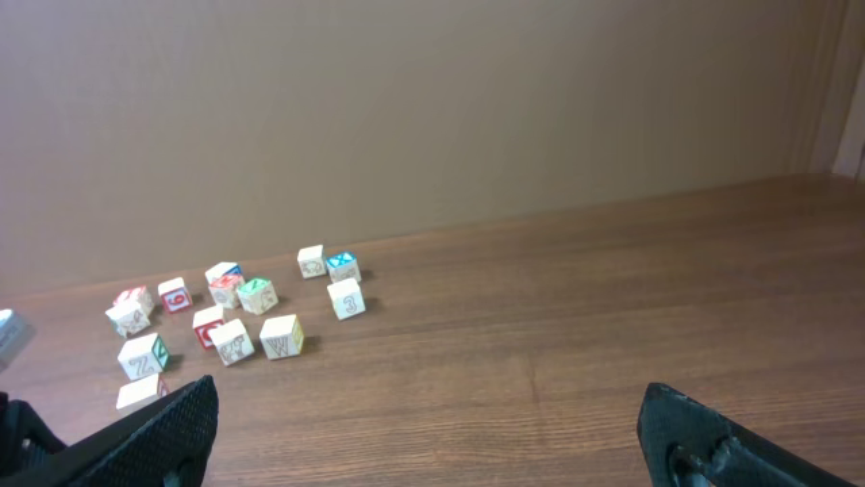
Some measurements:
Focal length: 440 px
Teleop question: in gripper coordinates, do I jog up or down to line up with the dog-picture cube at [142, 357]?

down

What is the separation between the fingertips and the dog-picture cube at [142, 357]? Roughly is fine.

43 cm

